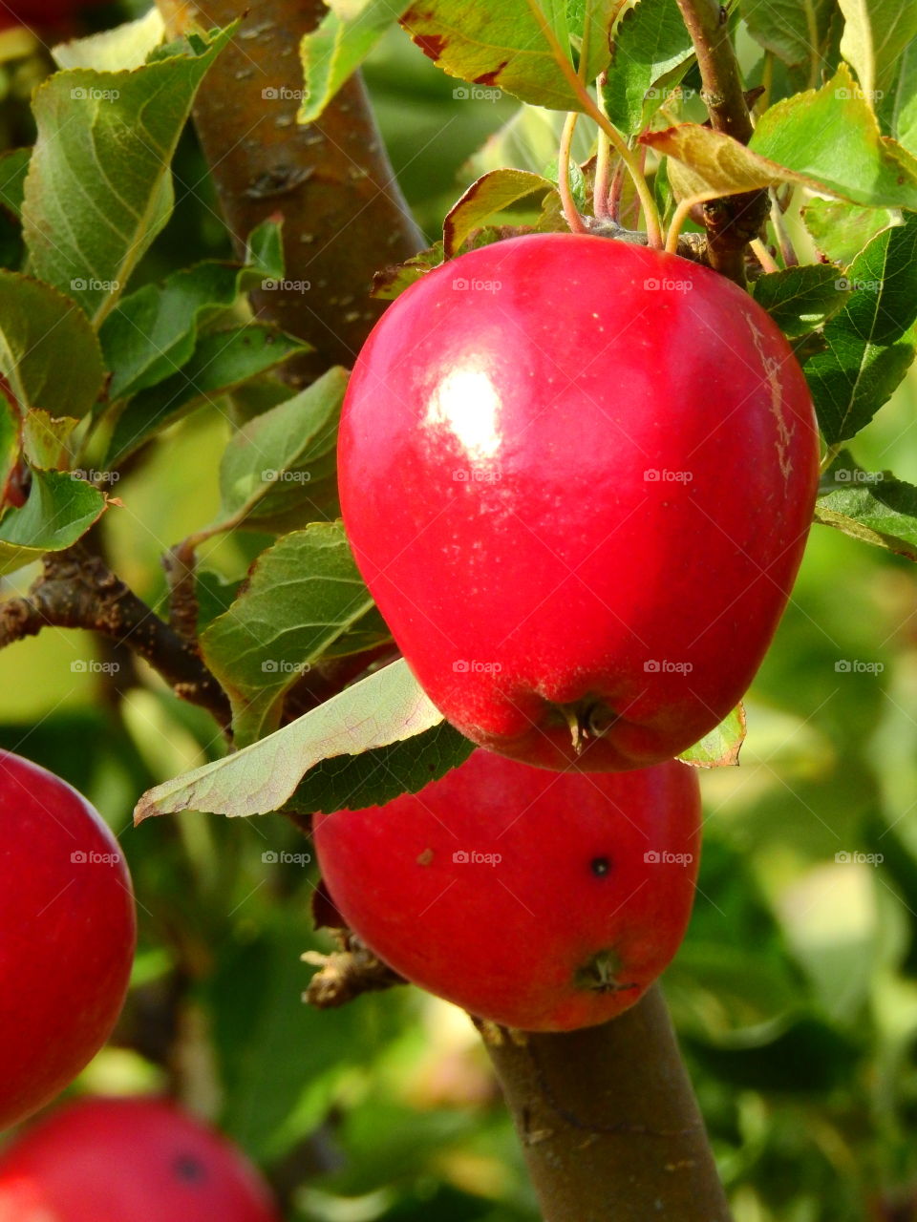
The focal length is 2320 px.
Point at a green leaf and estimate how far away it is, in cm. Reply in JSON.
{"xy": [301, 749], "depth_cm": 35.0}
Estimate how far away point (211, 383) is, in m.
0.440
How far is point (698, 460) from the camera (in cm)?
30.8
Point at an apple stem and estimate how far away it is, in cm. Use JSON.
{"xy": [565, 176], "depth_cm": 33.6}
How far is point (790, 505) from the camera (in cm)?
31.9
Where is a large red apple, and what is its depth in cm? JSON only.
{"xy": [579, 494], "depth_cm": 30.6}
